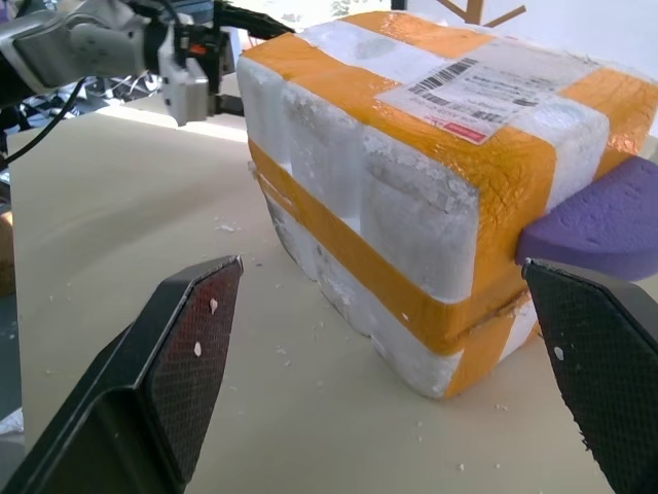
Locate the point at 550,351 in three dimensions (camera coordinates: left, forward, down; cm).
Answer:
(-5.0, 9.0, 2.3)

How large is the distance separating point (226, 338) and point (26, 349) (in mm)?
404

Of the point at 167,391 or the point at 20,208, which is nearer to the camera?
the point at 167,391

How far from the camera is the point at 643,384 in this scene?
0.209 feet

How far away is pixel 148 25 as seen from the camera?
363mm

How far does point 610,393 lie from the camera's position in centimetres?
6.9

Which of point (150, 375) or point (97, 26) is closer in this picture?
point (150, 375)

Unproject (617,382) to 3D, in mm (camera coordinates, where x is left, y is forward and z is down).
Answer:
(-49, 67, 23)

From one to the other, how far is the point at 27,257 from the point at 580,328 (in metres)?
0.569

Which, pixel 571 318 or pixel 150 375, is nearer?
pixel 150 375

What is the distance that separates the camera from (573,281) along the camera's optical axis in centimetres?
8.1

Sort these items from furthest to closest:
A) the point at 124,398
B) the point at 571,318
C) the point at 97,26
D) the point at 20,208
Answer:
the point at 20,208 > the point at 97,26 > the point at 571,318 > the point at 124,398

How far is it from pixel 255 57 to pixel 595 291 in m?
0.260

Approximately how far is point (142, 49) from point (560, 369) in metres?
0.411

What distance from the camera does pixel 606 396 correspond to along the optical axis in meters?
0.070

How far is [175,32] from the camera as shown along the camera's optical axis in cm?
34.4

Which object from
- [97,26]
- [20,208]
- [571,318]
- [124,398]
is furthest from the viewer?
[20,208]

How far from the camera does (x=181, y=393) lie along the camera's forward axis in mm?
67

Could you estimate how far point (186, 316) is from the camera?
0.232 ft

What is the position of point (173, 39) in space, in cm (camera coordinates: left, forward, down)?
(13.0, 34.5, -17.8)

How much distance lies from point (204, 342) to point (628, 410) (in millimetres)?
73

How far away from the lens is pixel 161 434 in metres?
0.062

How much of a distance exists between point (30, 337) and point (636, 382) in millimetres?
479
